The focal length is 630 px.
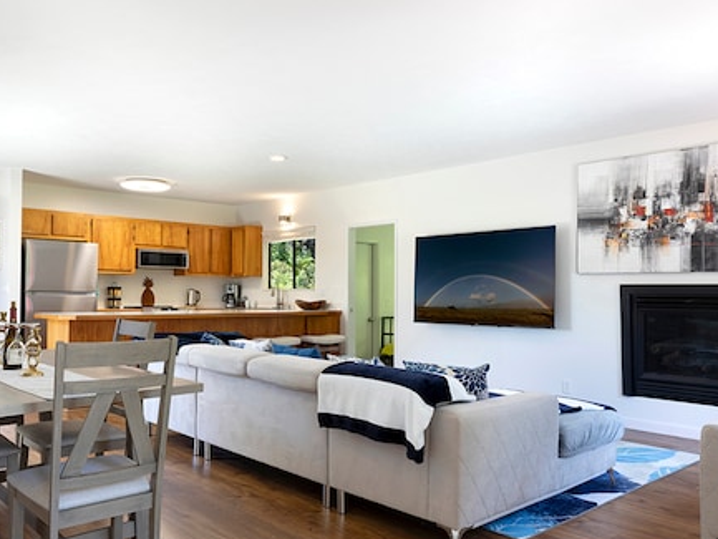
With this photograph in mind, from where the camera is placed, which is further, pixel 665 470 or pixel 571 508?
pixel 665 470

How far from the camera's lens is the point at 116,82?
3.89 meters

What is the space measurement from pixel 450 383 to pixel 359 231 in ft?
20.2

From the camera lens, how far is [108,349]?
6.96 ft

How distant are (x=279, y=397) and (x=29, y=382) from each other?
56.4 inches

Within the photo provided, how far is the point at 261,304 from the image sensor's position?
9139mm

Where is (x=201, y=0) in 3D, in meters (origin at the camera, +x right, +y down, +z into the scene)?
(-0.70, -1.20, 2.81)

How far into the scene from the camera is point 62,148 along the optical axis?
566 cm

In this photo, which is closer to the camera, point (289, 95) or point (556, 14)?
point (556, 14)

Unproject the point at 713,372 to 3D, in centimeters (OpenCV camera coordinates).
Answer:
(273, 80, 504)

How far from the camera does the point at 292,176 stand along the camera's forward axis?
717 centimetres

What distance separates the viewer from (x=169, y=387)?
2.34 meters

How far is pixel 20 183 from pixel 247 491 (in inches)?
187

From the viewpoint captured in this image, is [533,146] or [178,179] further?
[178,179]

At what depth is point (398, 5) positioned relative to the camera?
115 inches

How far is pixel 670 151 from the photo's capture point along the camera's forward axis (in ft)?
17.1

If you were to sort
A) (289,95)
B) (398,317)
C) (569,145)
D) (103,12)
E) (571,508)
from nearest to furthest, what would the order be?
(103,12)
(571,508)
(289,95)
(569,145)
(398,317)

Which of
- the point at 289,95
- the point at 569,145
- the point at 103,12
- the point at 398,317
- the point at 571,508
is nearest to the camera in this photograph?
the point at 103,12

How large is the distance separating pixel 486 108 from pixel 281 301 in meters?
4.92

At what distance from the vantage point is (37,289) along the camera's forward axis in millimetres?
7016

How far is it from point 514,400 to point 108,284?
676 centimetres

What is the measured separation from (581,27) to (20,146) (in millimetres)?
4750

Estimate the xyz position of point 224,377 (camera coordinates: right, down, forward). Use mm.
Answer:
(-873, 699, 4060)
